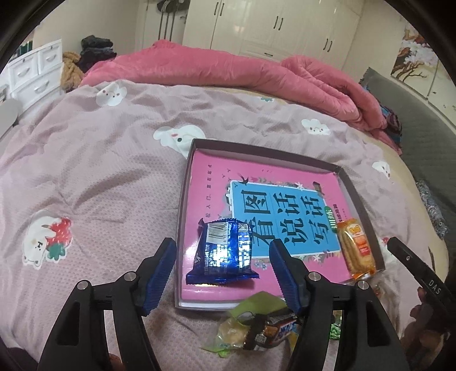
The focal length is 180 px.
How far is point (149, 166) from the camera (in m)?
0.23
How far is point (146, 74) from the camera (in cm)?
42.2
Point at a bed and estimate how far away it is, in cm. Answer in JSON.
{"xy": [100, 160], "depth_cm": 21.2}
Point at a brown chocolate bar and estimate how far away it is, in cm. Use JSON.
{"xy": [274, 331], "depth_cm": 10.5}
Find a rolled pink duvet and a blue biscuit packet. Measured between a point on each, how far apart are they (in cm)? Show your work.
Rolled pink duvet: at (228, 74), depth ≈ 51.6 cm
Blue biscuit packet: at (223, 254), depth ≈ 16.0 cm
Offset across the image ≈ 48.5 cm
Depth offset = 51.6 − 16.0 = 35.6 cm
Straight-line distance = √(offset across the image² + depth offset²) = √(48.5² + 35.6²) = 60.2 cm
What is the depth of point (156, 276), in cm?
7.6
